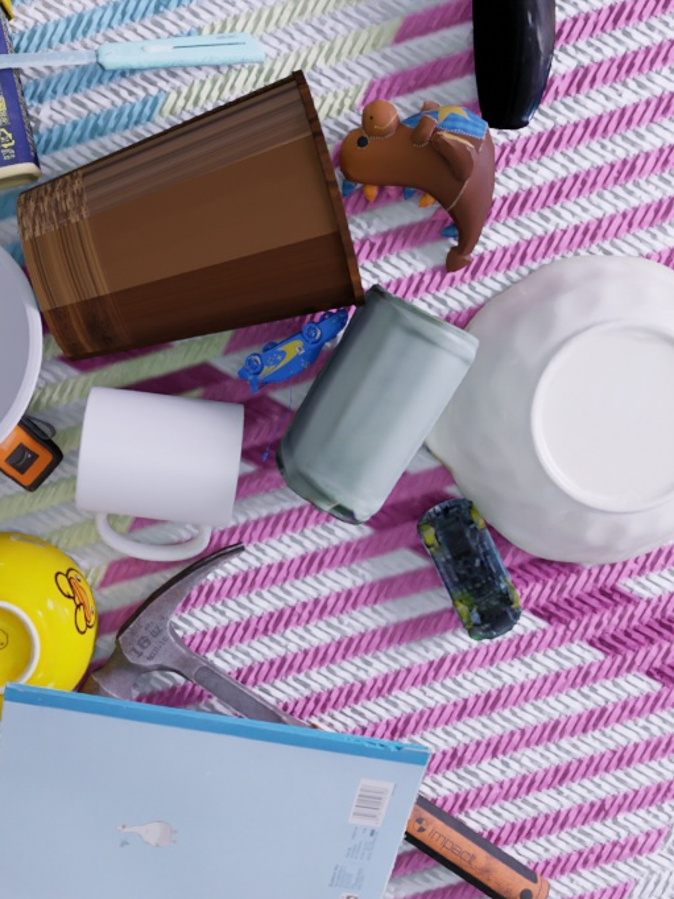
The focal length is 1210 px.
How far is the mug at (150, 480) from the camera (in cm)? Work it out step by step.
Edge pixels: (159, 394), (159, 561)
Actual size ≈ 10.1 cm
Size in pixels = 561 − 394 = 167 px
Distance from the camera = focal length × actual size ÷ size in pixels = 1210 × 10.1 ÷ 167 = 73.2 cm
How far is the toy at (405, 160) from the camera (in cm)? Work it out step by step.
Edge pixels: (449, 106), (449, 271)
Actual size ≈ 9.8 cm
Size in pixels = 271 − 106 = 165 px
Distance from the camera = focal length × actual size ÷ size in pixels = 1210 × 9.8 ÷ 165 = 71.9 cm
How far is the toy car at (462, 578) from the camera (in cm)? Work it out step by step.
Edge pixels: (439, 503), (503, 635)
Actual size ≈ 9.0 cm
Size in pixels = √((503 − 439)² + (635 − 503)²) = 147 px
Distance from the camera = focal length × actual size ÷ size in pixels = 1210 × 9.0 ÷ 147 = 74.1 cm
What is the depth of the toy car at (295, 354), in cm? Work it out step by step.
Edge pixels: (238, 376), (350, 316)
Actual size ≈ 7.6 cm
Size in pixels = √((350 − 238)² + (376 − 316)²) = 127 px
Distance from the camera = focal length × actual size ÷ size in pixels = 1210 × 7.6 ÷ 127 = 72.4 cm
